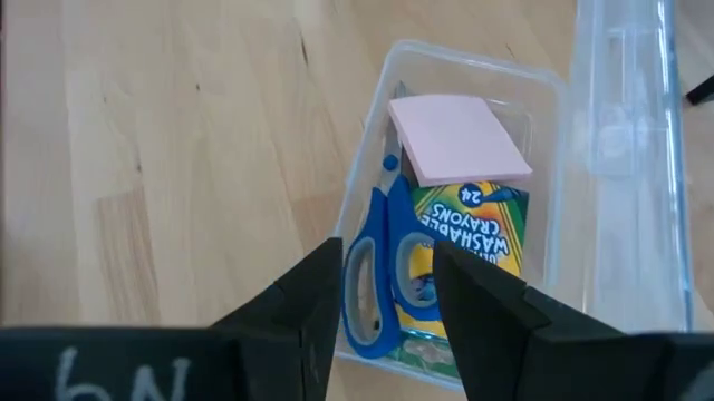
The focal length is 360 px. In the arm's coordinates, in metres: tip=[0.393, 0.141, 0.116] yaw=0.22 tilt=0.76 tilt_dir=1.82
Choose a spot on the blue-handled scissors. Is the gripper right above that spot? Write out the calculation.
Blue-handled scissors: at (374, 280)
Going straight down, the gripper lands at: (377, 302)
Offset right in the picture ≈ -0.001 m
Offset up in the picture ≈ 0.013 m
Picture right, in the arm's axes = (cos(yaw), sin(yaw)) = (cos(0.22), sin(0.22)) = (0.976, 0.218)
Picture up, in the arm's axes = (-sin(yaw), cos(yaw)) = (-0.218, 0.976)
Move = offset right × picture right + offset up × picture up = -0.001 × (0.976, 0.218) + 0.013 × (-0.218, 0.976) = (-0.004, 0.012) m
Goal = tip + move = (0.393, 0.141) + (-0.004, 0.012) = (0.389, 0.153) m
Length of the move = √((-0.004)² + 0.012²) = 0.013 m
Lined up (within 0.02 m)? 0.013 < 0.02, so yes
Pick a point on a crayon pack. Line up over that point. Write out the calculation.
Crayon pack: at (469, 235)
Going straight down, the gripper lands at: (377, 302)
Offset right in the picture ≈ 0.054 m
Offset up in the picture ≈ 0.039 m
Picture right, in the arm's axes = (cos(yaw), sin(yaw)) = (cos(0.22), sin(0.22)) = (0.976, 0.218)
Picture up, in the arm's axes = (-sin(yaw), cos(yaw)) = (-0.218, 0.976)
Move = offset right × picture right + offset up × picture up = 0.054 × (0.976, 0.218) + 0.039 × (-0.218, 0.976) = (0.044, 0.050) m
Goal = tip + move = (0.393, 0.141) + (0.044, 0.050) = (0.437, 0.191) m
Length of the move = √(0.044² + 0.050²) = 0.067 m
Already lined up (within 0.02 m)? 0.067 ≥ 0.02, so no
